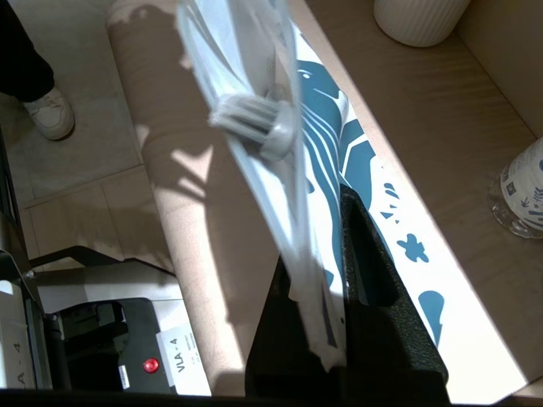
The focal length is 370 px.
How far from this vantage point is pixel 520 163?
266 mm

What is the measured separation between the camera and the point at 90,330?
0.76 metres

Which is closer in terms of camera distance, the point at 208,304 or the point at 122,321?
the point at 208,304

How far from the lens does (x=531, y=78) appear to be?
0.32 meters

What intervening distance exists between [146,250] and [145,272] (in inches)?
12.06

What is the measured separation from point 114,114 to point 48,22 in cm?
55.4

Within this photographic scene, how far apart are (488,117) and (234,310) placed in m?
0.30

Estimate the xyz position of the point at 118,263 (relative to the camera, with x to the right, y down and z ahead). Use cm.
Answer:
(-32.6, 12.7, 79.4)

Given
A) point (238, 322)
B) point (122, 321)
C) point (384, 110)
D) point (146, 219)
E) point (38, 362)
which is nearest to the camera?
point (238, 322)

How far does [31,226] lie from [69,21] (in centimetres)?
86.7

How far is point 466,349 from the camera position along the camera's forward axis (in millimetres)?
253

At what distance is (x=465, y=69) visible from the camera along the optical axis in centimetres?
37.2

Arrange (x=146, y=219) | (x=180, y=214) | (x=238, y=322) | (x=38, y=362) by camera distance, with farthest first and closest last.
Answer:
1. (x=146, y=219)
2. (x=38, y=362)
3. (x=180, y=214)
4. (x=238, y=322)

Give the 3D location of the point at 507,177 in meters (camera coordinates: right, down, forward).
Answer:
(0.188, -0.021, 0.276)

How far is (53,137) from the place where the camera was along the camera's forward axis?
1.21 meters

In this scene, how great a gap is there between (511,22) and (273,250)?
30.8cm

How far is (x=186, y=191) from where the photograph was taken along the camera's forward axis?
295mm

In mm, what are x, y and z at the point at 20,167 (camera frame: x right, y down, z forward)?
(-785, -115, 1180)

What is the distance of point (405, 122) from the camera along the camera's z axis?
33.6cm

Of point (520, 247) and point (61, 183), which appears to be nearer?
point (520, 247)

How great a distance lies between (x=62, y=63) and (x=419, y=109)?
4.687 ft

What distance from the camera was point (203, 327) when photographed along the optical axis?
0.26 m

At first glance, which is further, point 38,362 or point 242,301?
point 38,362
